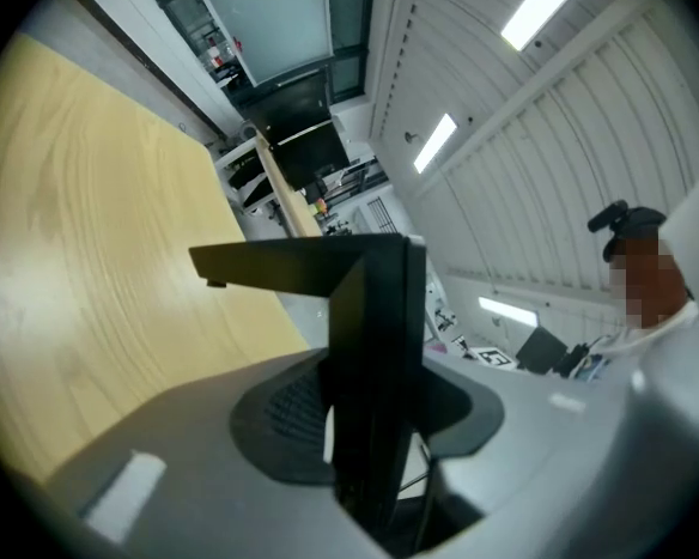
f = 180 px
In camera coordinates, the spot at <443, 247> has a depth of three hundred forty-two centimetres.
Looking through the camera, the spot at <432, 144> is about one hundred seventy centimetres away.
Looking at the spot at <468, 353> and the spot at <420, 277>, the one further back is the spot at <468, 353>.
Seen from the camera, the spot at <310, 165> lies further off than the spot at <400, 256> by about one hundred one centimetres.
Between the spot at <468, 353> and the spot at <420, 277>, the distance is thirty centimetres.
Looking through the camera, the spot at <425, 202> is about three hundred eighteen centimetres away.
